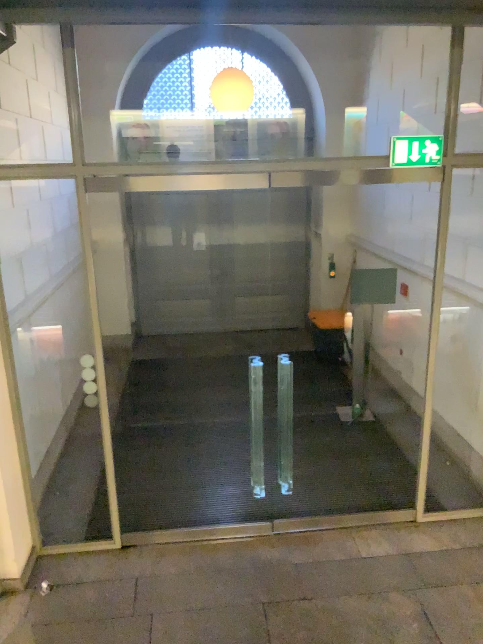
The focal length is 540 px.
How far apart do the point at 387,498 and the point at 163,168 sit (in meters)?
3.42

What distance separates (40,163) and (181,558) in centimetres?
309

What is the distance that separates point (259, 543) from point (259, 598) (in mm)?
568

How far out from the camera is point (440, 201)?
3.92m

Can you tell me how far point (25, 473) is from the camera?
4.02 m

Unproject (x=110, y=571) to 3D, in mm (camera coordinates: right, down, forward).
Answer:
(-973, 1921, 4051)

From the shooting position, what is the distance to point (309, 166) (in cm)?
381

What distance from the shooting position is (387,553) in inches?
165

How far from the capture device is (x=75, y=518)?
4570 millimetres

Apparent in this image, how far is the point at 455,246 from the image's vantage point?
433cm

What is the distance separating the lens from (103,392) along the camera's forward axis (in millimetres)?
3951

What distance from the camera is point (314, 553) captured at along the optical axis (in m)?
4.21

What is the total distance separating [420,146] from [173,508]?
3557 millimetres

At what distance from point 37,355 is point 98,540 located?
1728 mm

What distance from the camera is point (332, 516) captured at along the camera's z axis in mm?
4652

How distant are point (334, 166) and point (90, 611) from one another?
11.5 feet

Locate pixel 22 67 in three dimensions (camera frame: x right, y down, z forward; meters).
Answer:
(-1.89, -2.15, 4.70)

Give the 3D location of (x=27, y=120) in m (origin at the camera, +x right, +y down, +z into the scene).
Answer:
(-1.89, -1.72, 4.79)
